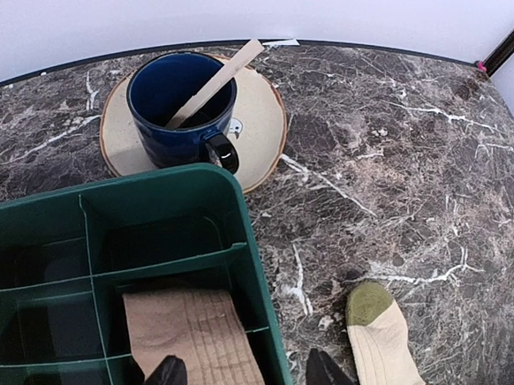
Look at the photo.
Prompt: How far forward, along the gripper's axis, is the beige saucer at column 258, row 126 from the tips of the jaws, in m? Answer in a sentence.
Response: Along the tool axis, the beige saucer at column 258, row 126 sits beyond the tool tip by 0.268 metres.

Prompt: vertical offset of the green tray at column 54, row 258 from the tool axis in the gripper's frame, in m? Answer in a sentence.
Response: For the arm to point straight at the green tray at column 54, row 258, its up/down shift in the gripper's own frame is 0.064 metres down.

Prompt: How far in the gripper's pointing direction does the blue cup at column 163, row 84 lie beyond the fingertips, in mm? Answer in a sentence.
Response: The forward offset of the blue cup at column 163, row 84 from the gripper's fingertips along the tool axis is 222 millimetres.

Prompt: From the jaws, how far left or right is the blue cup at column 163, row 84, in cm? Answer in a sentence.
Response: The TCP must translate sideways to align with the blue cup at column 163, row 84, by 7.3 centimetres to the left.

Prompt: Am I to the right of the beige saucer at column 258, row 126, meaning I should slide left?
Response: no

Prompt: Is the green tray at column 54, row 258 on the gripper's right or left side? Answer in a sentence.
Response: To reach the green tray at column 54, row 258, the hand has to go left.

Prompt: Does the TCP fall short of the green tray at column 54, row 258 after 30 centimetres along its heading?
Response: no

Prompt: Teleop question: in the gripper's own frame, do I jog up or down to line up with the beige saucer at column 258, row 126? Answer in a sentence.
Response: In the gripper's own frame, the vertical direction toward the beige saucer at column 258, row 126 is up.

